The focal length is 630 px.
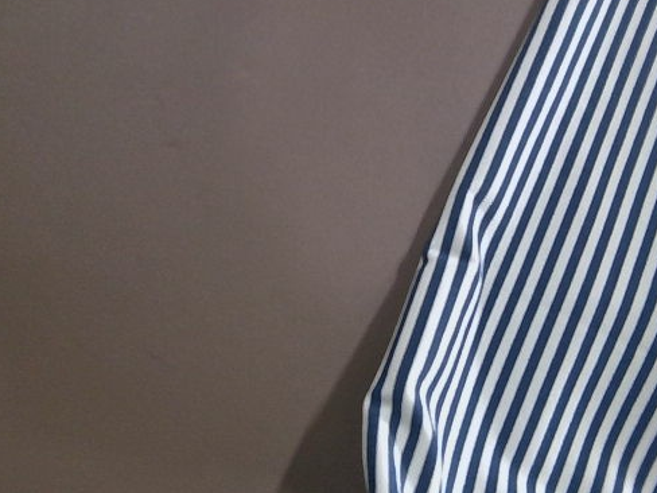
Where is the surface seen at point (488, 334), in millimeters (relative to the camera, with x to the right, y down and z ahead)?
(50, 28, 194)

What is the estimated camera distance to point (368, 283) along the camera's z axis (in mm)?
197

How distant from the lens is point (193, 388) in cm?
19.2

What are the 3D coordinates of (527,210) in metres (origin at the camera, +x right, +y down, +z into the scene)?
(0.064, -0.012, 0.201)

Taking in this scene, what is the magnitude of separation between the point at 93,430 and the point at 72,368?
2.0 centimetres

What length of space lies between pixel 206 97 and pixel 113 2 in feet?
0.14

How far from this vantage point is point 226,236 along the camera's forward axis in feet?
0.65

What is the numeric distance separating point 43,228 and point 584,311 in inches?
6.76

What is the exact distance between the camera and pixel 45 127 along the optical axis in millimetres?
202

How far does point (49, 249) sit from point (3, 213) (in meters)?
0.02

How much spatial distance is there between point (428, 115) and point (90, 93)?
108mm

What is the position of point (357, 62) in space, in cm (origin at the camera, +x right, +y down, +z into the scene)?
(1.0, -6.0, 20.7)

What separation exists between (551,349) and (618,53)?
10.3 cm

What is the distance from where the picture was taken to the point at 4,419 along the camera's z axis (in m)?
0.19

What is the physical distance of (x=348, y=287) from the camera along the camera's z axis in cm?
19.7

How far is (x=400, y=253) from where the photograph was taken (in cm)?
19.9

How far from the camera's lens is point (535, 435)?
19.0cm

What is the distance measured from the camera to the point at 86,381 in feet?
0.63
